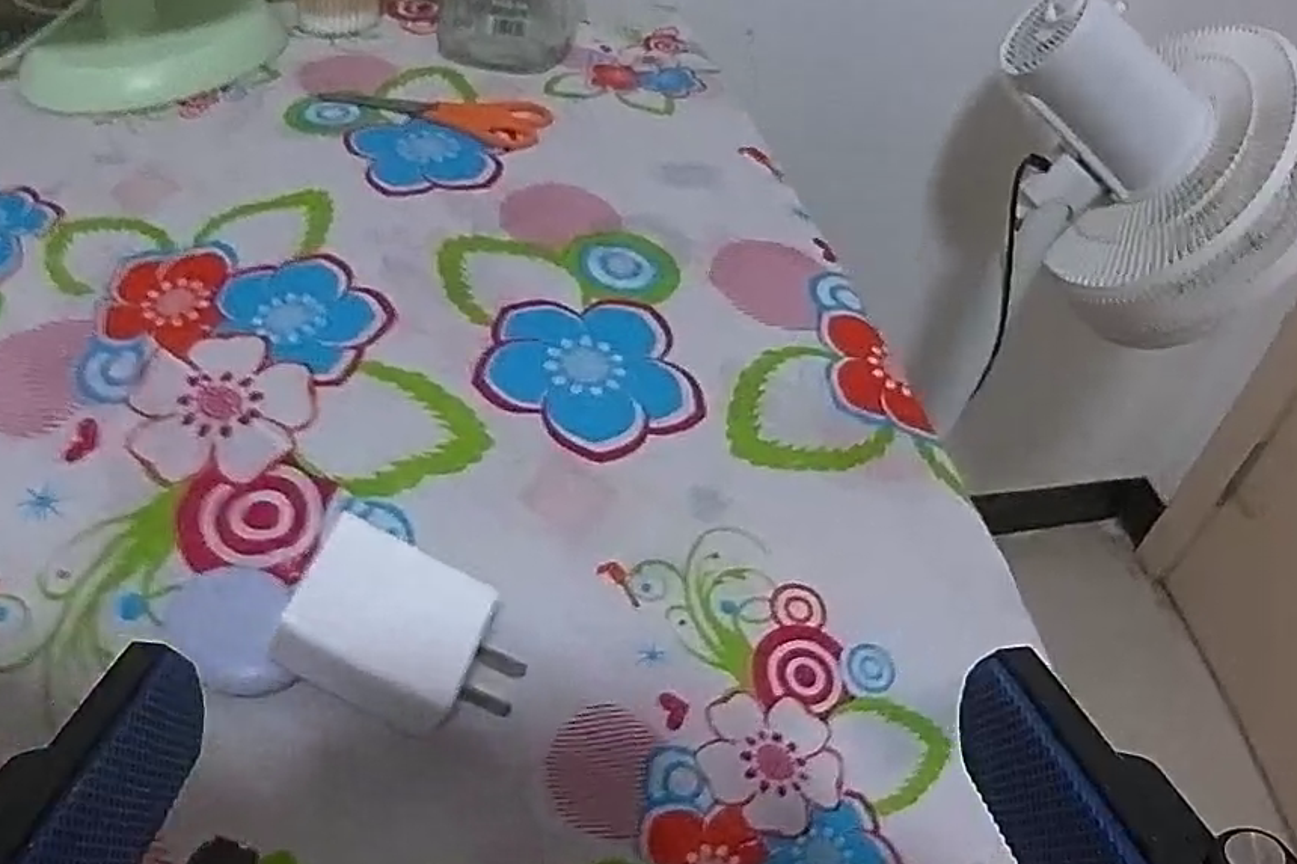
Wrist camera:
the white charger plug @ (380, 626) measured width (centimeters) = 4.7
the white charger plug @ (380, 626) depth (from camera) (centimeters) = 21.3
